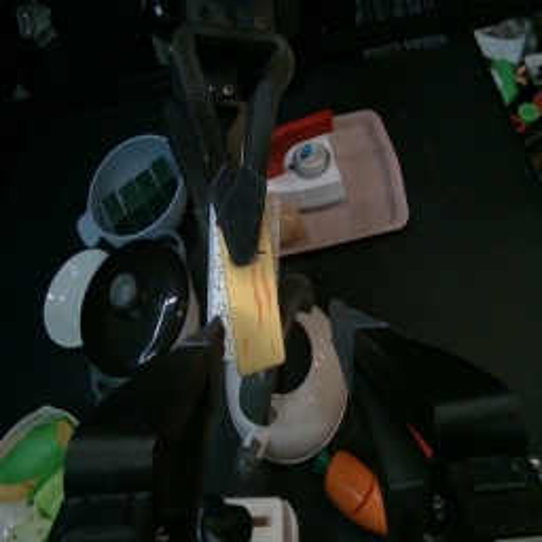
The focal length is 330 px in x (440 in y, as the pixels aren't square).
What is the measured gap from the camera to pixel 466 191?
39.7 centimetres

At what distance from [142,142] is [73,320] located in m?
0.191

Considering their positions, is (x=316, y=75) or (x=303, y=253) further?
(x=316, y=75)

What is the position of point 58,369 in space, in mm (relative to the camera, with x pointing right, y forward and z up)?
(-255, 393, -86)

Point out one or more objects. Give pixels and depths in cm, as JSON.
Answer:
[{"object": "plate", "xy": [377, 149], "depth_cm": 43.1}]

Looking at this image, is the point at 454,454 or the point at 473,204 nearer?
the point at 454,454

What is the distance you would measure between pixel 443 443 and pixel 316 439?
0.241m

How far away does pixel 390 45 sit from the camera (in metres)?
0.504

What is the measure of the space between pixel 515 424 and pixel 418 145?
0.413 meters

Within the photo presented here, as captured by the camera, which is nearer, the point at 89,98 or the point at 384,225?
the point at 384,225

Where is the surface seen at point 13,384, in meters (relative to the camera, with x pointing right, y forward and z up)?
(-0.311, 0.396, -0.100)

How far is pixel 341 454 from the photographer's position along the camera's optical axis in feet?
0.952

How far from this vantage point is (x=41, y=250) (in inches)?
18.22

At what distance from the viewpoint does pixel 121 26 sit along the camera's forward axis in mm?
626

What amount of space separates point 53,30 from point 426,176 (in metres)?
0.711

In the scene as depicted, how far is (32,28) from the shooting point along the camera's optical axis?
24.47 inches

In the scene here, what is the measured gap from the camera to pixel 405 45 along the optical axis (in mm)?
503

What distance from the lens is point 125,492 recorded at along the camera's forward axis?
6.9 centimetres
